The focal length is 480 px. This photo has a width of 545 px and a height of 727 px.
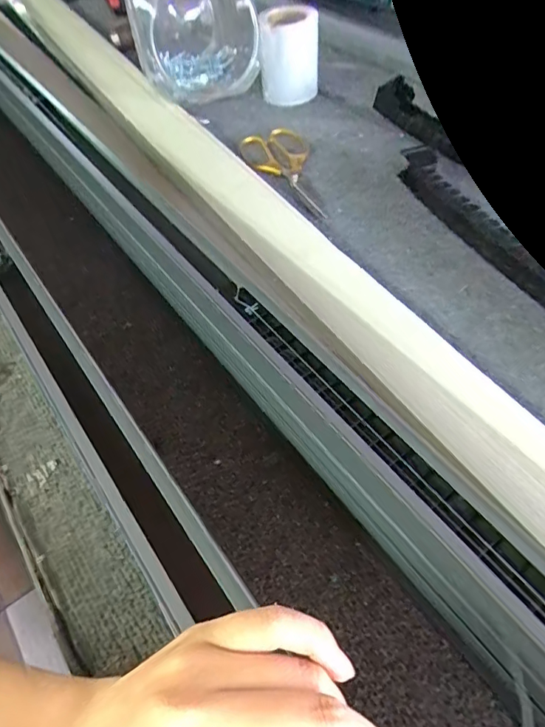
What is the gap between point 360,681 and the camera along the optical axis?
0.933 feet

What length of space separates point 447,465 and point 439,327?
0.505 ft

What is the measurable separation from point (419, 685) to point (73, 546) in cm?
24.8

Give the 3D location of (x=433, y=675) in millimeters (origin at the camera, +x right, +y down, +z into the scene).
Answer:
(97, 188, 287)

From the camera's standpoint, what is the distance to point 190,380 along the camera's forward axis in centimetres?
42.9

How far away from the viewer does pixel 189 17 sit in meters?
0.769

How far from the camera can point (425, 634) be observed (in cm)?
30.0

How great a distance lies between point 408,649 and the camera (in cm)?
29.5

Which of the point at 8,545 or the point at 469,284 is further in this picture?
the point at 8,545

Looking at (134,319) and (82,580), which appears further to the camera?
(134,319)

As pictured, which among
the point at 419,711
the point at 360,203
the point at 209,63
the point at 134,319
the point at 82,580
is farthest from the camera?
the point at 209,63

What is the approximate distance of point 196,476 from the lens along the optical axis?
1.219 ft

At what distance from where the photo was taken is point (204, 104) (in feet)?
2.413

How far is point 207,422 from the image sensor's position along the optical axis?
0.402 m

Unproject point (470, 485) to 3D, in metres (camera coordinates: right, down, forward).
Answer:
(0.137, 0.084, 0.332)

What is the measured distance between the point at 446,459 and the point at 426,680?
137 millimetres

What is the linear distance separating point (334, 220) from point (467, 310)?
190mm

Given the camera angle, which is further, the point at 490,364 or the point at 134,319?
the point at 134,319

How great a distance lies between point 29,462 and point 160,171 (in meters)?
0.391

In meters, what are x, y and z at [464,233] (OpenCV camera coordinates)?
(0.210, -0.142, 0.527)

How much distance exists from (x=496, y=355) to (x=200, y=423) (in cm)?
26.8

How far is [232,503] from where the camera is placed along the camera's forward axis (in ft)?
1.177

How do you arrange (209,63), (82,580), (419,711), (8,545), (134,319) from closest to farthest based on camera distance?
(419,711)
(82,580)
(134,319)
(209,63)
(8,545)
